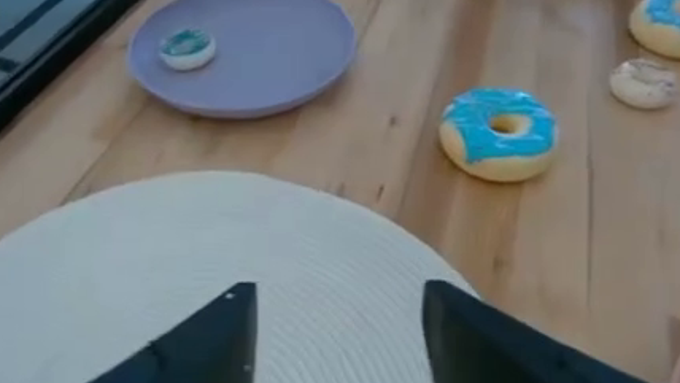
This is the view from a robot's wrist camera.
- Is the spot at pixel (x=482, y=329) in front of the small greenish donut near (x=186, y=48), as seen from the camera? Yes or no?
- Yes.
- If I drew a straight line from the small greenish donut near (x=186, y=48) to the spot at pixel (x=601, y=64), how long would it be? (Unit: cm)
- About 36.6cm.
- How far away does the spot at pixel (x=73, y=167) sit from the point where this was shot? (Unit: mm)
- About 369mm.
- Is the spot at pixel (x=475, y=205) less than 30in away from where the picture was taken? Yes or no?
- Yes.
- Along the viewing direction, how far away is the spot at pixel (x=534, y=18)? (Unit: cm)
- About 52.9cm.
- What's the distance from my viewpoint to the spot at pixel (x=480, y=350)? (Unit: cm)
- About 8.0cm.
